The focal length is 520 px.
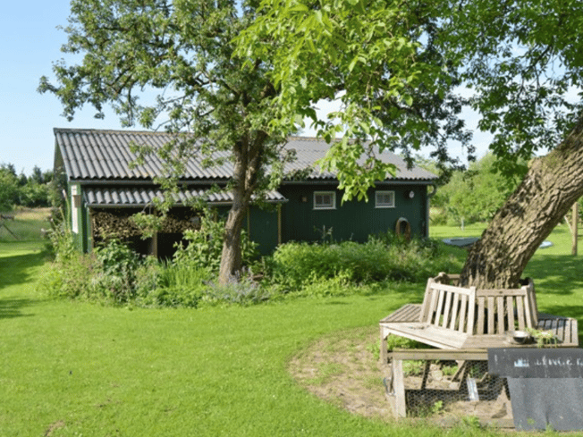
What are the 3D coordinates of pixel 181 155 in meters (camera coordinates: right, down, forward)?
(-2.32, -1.31, 10.92)

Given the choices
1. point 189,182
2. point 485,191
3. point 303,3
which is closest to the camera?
point 303,3

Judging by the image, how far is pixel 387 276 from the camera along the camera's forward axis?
13008 millimetres

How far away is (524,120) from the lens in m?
9.46

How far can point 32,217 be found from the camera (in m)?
37.9

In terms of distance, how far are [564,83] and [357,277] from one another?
5970 millimetres

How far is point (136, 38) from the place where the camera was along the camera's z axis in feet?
32.6

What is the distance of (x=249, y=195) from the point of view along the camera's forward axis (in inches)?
454

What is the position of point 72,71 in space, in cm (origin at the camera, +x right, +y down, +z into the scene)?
(-440, -295, 1042)

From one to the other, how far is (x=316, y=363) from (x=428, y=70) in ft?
12.5

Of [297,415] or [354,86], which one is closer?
[297,415]

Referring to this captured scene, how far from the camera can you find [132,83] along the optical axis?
1071 centimetres

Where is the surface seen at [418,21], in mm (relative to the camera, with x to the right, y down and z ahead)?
(1842, -2868, 7714)

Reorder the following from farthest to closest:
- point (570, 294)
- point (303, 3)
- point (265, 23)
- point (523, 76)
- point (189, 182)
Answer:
point (189, 182) → point (570, 294) → point (523, 76) → point (265, 23) → point (303, 3)

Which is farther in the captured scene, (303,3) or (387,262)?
(387,262)

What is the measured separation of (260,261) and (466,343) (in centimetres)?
883

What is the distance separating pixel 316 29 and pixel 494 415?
12.9 ft

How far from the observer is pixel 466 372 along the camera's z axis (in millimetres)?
5876

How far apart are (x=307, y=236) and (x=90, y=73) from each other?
923cm

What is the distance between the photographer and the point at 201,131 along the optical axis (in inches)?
394

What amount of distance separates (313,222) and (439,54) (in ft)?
28.4

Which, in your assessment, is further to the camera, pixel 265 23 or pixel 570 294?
pixel 570 294

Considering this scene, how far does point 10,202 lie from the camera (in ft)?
119
